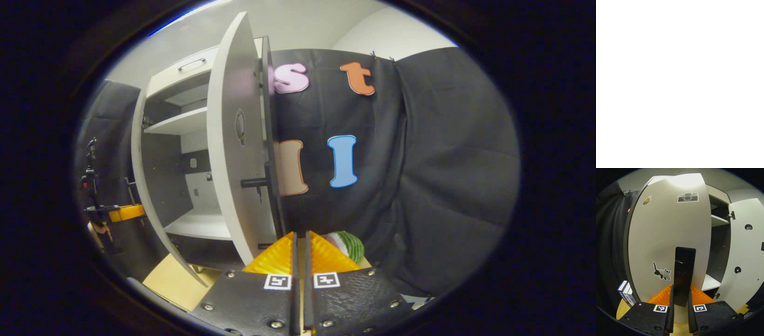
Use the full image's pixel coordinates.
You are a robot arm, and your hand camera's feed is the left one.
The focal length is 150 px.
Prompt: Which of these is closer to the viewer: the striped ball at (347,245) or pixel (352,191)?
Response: the striped ball at (347,245)

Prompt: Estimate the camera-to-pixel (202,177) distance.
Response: 51.8 centimetres

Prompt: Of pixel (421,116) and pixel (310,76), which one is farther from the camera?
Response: pixel (310,76)

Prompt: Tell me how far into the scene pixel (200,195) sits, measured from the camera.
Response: 52.4 centimetres

